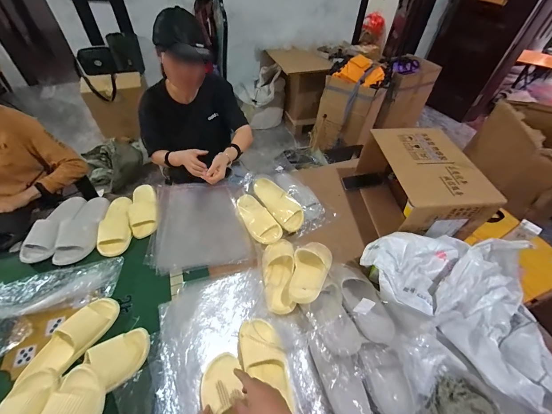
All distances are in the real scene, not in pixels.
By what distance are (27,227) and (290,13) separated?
2.120 m

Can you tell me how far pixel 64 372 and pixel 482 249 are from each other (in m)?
1.059

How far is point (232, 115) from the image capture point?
3.300 feet

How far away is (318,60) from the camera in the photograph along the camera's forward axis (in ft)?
6.502

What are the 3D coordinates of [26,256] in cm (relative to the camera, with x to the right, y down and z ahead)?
(-79.1, 15.7, 79.3)

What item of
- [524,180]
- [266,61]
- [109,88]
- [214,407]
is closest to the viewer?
[214,407]

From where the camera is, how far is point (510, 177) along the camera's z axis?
140.0 centimetres

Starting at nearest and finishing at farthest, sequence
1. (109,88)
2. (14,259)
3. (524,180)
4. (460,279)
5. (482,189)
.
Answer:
(460,279), (482,189), (14,259), (524,180), (109,88)

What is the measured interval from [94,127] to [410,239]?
2660mm

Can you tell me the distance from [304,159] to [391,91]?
91.4cm

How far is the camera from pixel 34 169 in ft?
3.155

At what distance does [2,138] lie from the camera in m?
0.861

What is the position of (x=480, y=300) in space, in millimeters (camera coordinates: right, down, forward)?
(522, 240, 639)

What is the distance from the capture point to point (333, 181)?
3.590 feet

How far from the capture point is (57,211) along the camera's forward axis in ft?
2.898

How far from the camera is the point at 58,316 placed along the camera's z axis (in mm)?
693

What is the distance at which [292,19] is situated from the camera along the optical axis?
194.6 centimetres

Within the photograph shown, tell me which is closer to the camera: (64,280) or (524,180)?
(64,280)

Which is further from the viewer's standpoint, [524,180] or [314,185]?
[524,180]

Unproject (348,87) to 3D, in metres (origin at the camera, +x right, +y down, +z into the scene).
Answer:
(0.471, -0.773, 1.620)

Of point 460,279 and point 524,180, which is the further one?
point 524,180

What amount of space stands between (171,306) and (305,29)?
219.1 cm

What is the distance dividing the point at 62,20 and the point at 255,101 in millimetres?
1367
